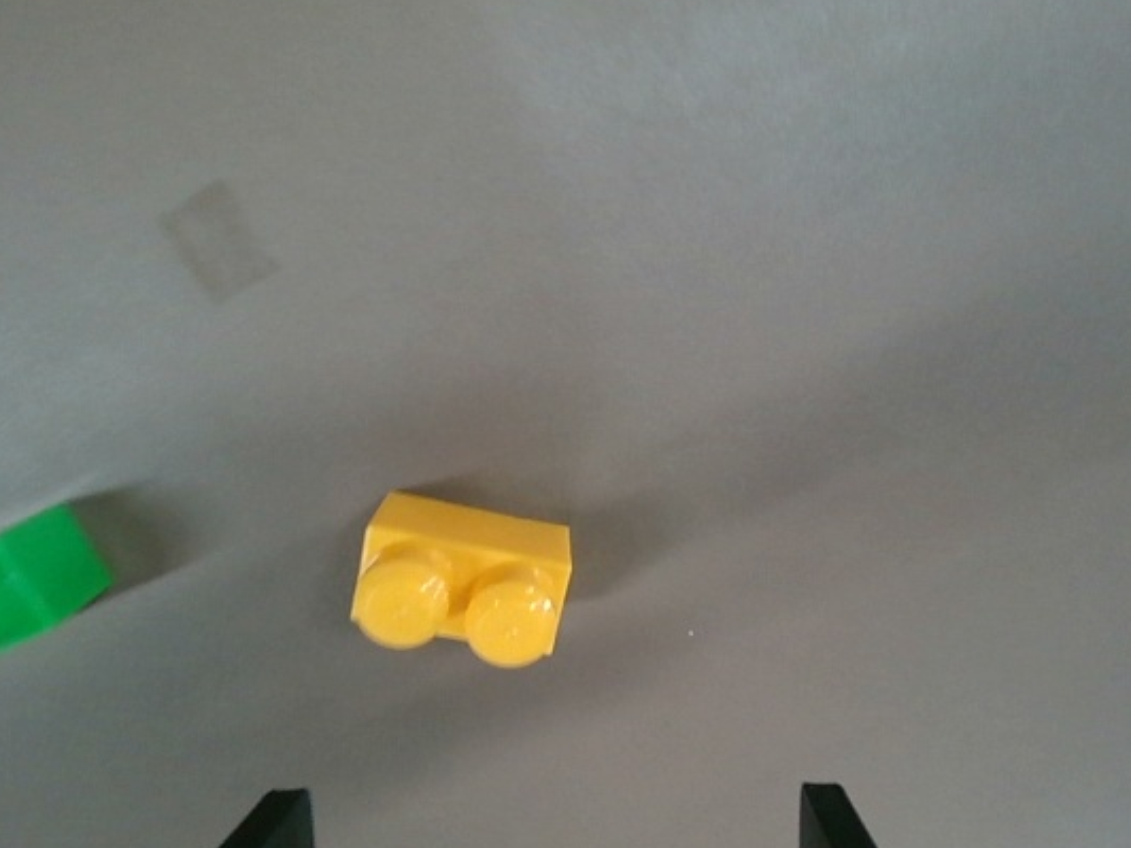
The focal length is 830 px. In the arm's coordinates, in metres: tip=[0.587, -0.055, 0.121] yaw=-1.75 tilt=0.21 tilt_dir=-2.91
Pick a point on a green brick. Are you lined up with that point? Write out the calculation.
Green brick: pixel (7, 591)
Going straight down, the gripper lands at: (553, 628)
Offset right in the image ≈ -0.153 m
Offset up in the image ≈ 0.016 m
Image right, in the arm's axes = (cos(yaw), sin(yaw)) = (cos(-1.75), sin(-1.75)) = (-0.178, -0.984)
Image up, in the arm's axes = (-sin(yaw), cos(yaw)) = (0.984, -0.178)
Move = offset right × image right + offset up × image up = -0.153 × (-0.178, -0.984) + 0.016 × (0.984, -0.178) = (0.043, 0.148) m
Target = tip + move = (0.587, -0.055) + (0.043, 0.148) = (0.630, 0.093) m
Length of the move = √(0.043² + 0.148²) = 0.154 m
Lined up (within 0.02 m)? 0.154 ≥ 0.02, so no
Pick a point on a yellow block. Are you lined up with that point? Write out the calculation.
Yellow block: pixel (462, 583)
Going straight down, the gripper lands at: (553, 628)
Offset right in the image ≈ -0.028 m
Offset up in the image ≈ 0.008 m
Image right, in the arm's axes = (cos(yaw), sin(yaw)) = (cos(-1.75), sin(-1.75)) = (-0.178, -0.984)
Image up, in the arm's axes = (-sin(yaw), cos(yaw)) = (0.984, -0.178)
Move = offset right × image right + offset up × image up = -0.028 × (-0.178, -0.984) + 0.008 × (0.984, -0.178) = (0.013, 0.026) m
Target = tip + move = (0.587, -0.055) + (0.013, 0.026) = (0.600, -0.029) m
Length of the move = √(0.013² + 0.026²) = 0.029 m
Lined up (within 0.02 m)? 0.029 ≥ 0.02, so no
